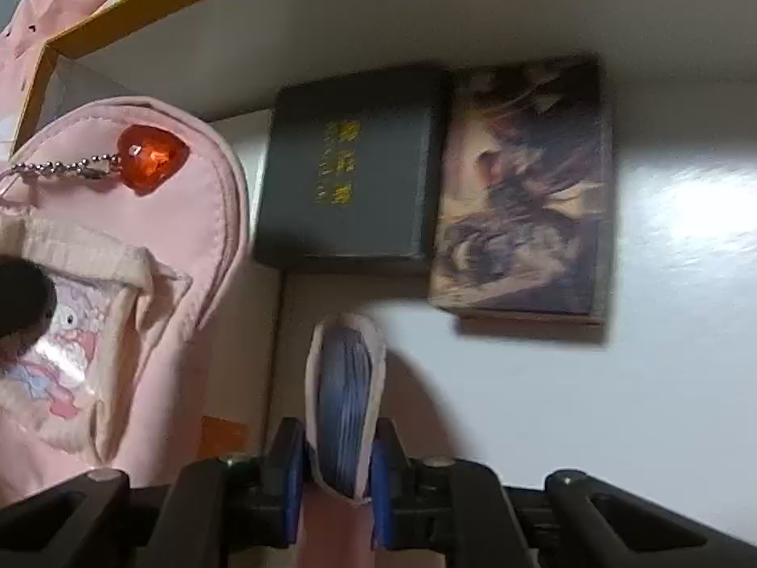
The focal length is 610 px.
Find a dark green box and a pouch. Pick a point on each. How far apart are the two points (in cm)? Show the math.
Dark green box: at (349, 174), depth ≈ 21.2 cm
Pouch: at (181, 230), depth ≈ 15.3 cm
Offset across the image ≈ 5.2 cm
Depth offset = 21.2 - 15.3 = 5.9 cm
Straight-line distance = √(offset across the image² + depth offset²) = √(5.2² + 5.9²) = 7.9 cm
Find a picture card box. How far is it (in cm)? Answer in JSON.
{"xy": [525, 191], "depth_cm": 18.4}
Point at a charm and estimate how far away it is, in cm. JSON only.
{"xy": [150, 158], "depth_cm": 15.9}
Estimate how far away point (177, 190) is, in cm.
15.7
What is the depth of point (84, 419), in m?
0.14
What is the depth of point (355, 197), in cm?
20.9
